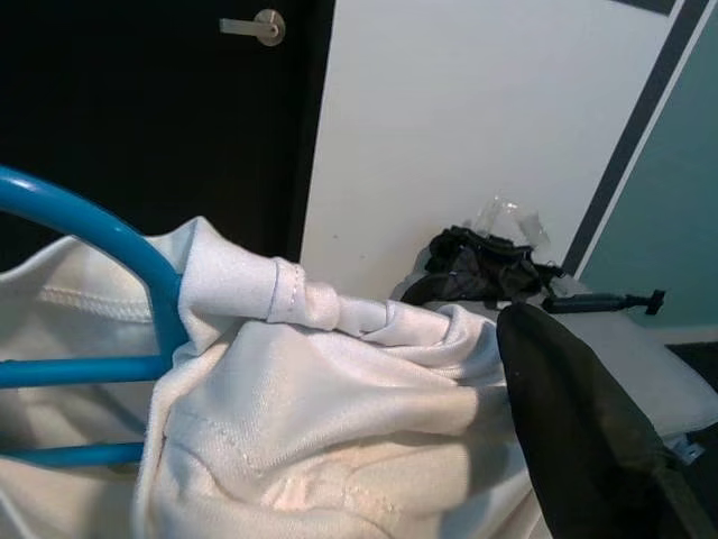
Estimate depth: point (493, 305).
40.2in

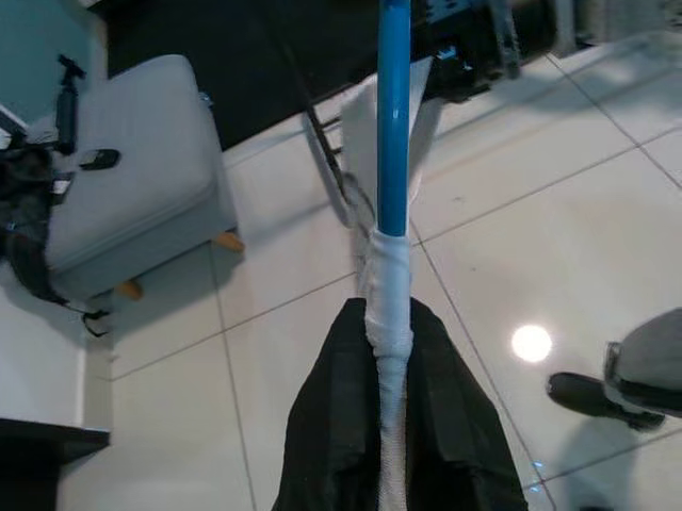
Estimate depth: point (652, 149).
39.6in

